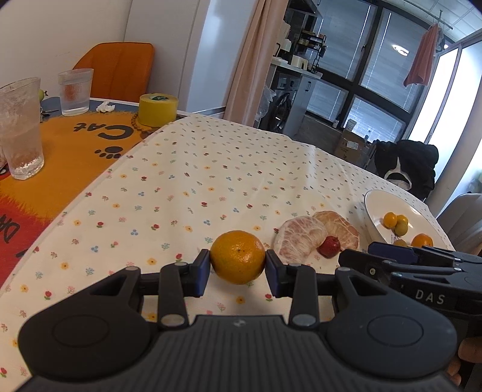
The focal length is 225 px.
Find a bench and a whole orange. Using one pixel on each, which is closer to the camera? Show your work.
Bench: pixel (210, 180), depth ≈ 29.3 cm
Whole orange: pixel (238, 256), depth ≈ 13.8 cm
Compare the depths: 13.8 < 29.3
Answer: whole orange
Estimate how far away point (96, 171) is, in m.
0.254
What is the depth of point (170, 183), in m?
0.249
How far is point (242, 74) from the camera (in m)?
1.058
